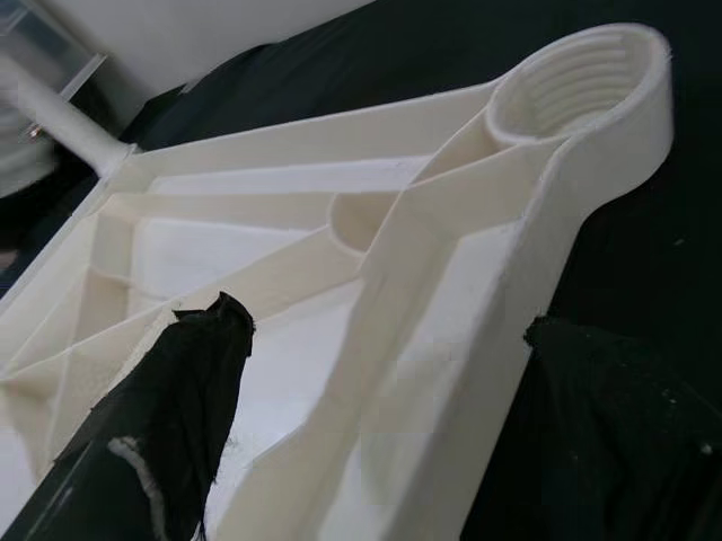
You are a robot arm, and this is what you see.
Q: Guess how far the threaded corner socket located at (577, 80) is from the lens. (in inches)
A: About 6 inches from the camera.
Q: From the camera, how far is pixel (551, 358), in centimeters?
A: Estimated at 9 centimeters.
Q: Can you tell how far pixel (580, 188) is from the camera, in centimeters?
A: About 13 centimeters from the camera.
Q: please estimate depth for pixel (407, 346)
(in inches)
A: I'd say 6 inches.
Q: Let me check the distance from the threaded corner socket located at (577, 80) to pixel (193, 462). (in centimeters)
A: Around 16 centimeters.
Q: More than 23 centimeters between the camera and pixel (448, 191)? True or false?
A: false
